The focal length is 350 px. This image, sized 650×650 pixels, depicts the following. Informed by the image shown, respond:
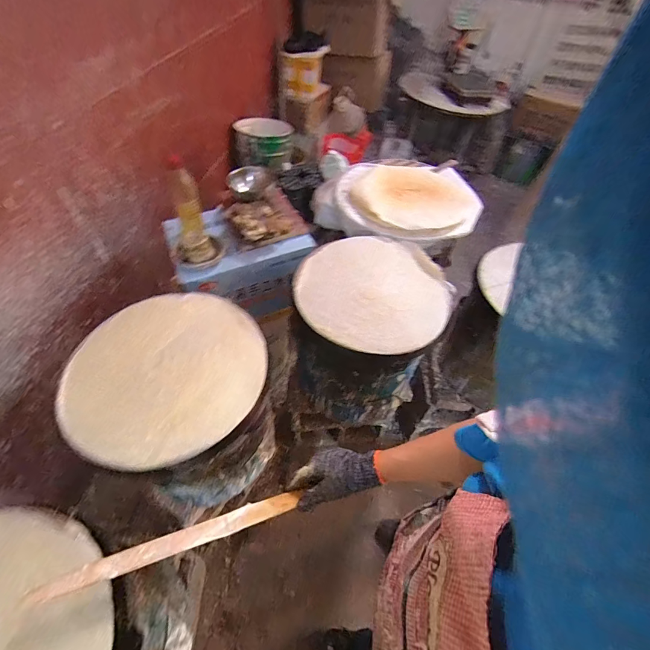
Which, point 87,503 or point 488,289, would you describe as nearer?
point 488,289

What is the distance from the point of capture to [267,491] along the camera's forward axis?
52.41 inches

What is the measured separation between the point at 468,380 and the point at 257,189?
916 millimetres

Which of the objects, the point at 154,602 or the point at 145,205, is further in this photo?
the point at 145,205

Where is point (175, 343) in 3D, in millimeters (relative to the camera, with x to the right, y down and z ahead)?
(-304, 39, 721)

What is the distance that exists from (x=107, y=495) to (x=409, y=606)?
101.5 cm

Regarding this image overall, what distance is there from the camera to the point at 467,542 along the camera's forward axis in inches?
11.86

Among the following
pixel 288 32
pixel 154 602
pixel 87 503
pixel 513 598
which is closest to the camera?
pixel 513 598

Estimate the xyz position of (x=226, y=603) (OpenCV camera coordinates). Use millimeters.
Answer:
(-310, 874, 1112)

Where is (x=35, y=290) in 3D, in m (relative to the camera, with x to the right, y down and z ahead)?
(-0.768, -0.092, 0.938)

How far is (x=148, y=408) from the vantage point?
0.643m

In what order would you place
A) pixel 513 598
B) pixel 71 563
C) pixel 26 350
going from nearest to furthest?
1. pixel 513 598
2. pixel 71 563
3. pixel 26 350

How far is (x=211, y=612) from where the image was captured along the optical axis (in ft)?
3.579

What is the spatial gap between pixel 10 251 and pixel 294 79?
2.247 metres

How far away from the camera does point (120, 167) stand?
1170 mm

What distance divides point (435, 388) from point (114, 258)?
3.890 ft

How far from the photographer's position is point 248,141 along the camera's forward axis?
193.1 cm

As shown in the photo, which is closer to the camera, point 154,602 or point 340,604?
point 154,602

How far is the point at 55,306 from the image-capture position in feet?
3.327

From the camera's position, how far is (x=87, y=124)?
1.004 meters

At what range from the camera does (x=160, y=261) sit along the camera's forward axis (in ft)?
4.706

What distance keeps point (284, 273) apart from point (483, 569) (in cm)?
88.3

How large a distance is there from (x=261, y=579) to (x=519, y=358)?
42.10 inches
